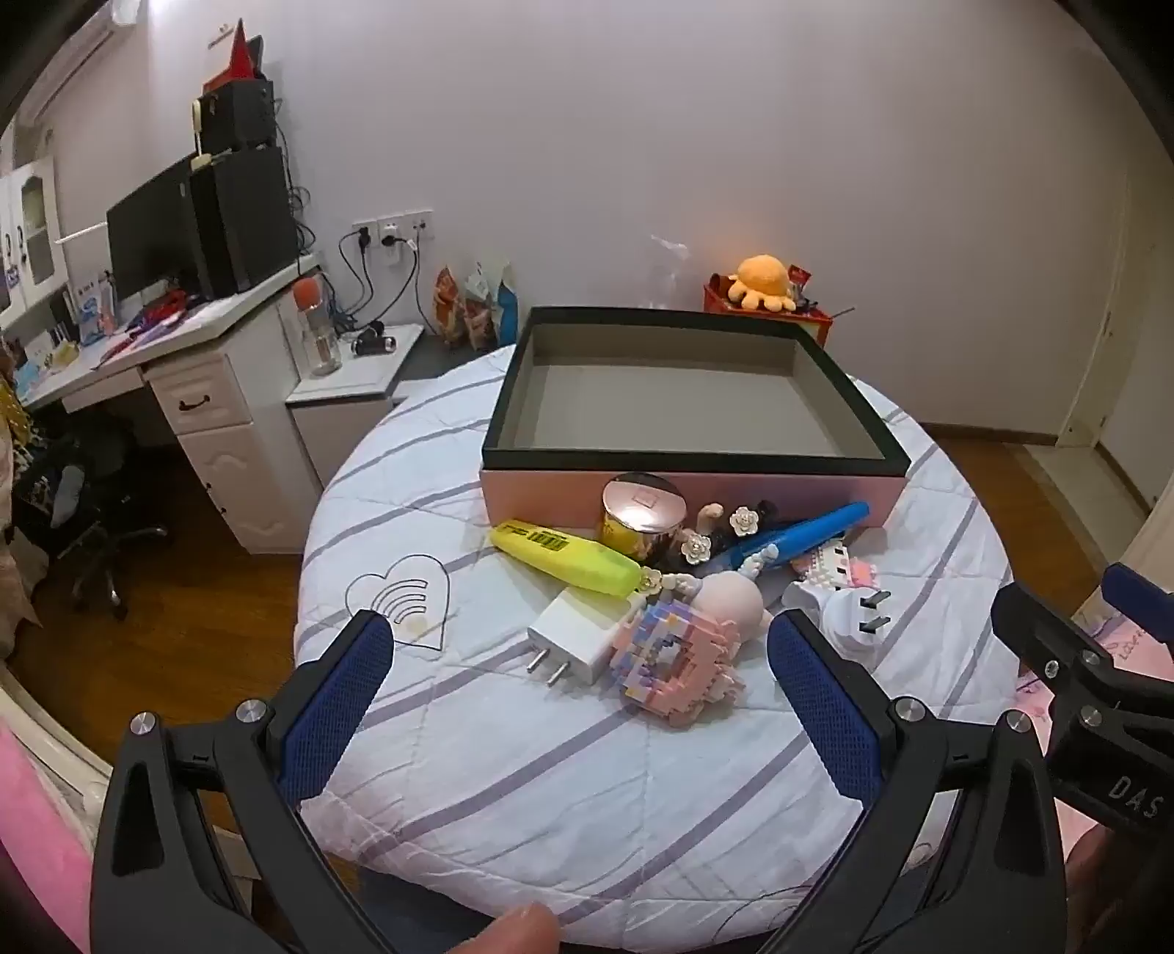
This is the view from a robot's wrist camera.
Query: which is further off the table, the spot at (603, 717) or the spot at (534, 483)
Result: the spot at (534, 483)
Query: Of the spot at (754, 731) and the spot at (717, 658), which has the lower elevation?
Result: the spot at (754, 731)
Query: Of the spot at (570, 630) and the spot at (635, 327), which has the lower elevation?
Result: the spot at (570, 630)
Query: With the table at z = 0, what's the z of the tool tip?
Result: 3.9 inches
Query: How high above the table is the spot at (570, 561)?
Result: 1.2 inches
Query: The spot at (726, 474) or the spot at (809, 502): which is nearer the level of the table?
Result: the spot at (809, 502)
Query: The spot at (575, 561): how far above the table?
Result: 1.2 inches
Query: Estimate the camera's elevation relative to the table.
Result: 8.3 inches
